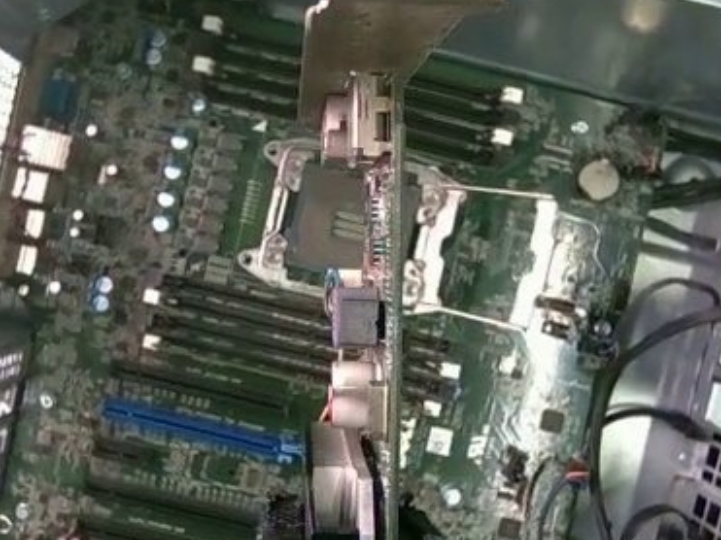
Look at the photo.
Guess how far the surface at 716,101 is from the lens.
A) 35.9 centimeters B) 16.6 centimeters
A) 35.9 centimeters
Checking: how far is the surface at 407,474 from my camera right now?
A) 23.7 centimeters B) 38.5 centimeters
B) 38.5 centimeters
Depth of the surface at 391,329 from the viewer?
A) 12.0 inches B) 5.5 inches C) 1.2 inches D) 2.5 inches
B) 5.5 inches
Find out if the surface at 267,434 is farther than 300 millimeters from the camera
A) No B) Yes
B) Yes
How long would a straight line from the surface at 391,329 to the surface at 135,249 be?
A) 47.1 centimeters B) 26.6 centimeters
B) 26.6 centimeters
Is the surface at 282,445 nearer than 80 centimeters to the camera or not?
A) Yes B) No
A) Yes
